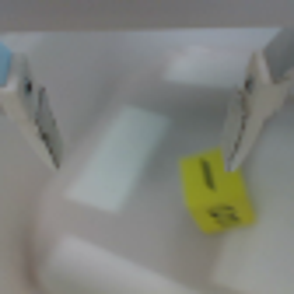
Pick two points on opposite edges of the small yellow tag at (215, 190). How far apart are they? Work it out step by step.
Physical span ≈ 3.5 cm
Edges: (186, 201), (242, 182)
Span in pixels = √((242 - 186)² + (201 - 182)²) = 59 px
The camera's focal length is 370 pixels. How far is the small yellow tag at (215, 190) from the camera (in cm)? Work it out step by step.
Distance = focal length · physical span / span in pixels = 370 · 3.5 / 59 = 21.9 cm
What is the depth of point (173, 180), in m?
0.275
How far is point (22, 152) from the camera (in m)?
0.310
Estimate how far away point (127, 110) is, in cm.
32.7
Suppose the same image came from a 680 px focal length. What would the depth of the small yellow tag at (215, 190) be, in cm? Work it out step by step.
Distance = focal length · physical span / span in pixels = 680 · 3.5 / 59 = 40.3 cm
